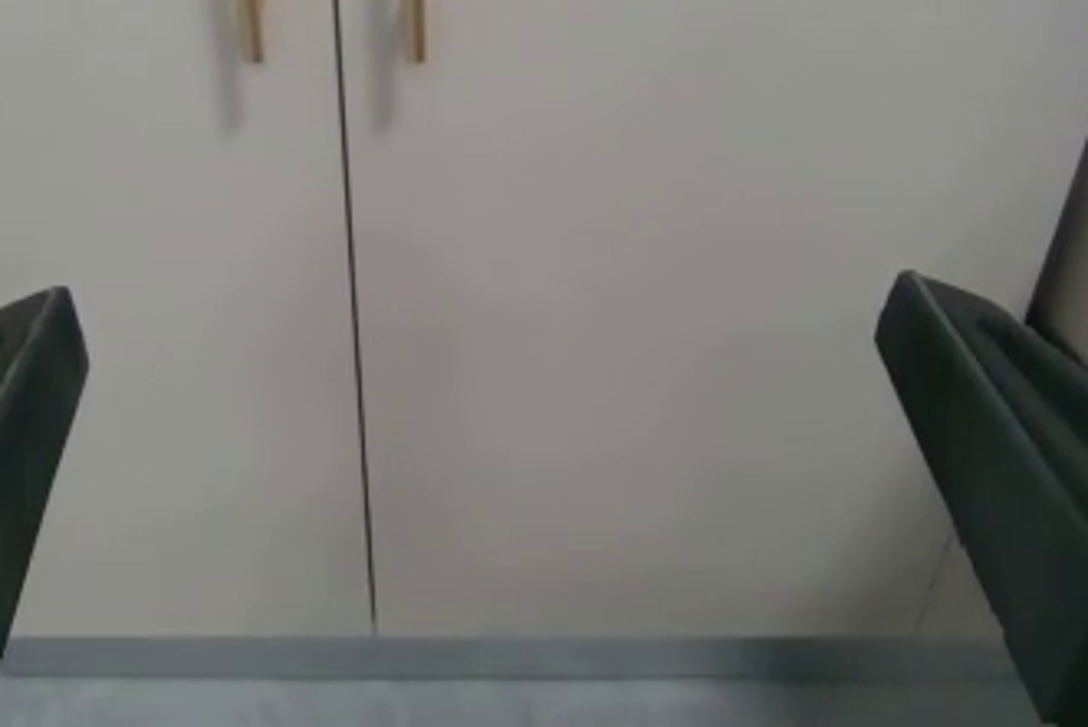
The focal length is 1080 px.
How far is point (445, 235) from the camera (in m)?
0.604
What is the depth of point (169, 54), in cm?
54.8
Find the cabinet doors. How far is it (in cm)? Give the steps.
Pixel: (678, 152)
Edge pixels: (353, 197), (1063, 197)
Size in the image = 1063 − 353 = 710 px
True size ≈ 38.9 cm
Depth = focal length × true size ÷ size in the image = 1080 × 38.9 ÷ 710 = 59.2 cm
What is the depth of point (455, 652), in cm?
86.9
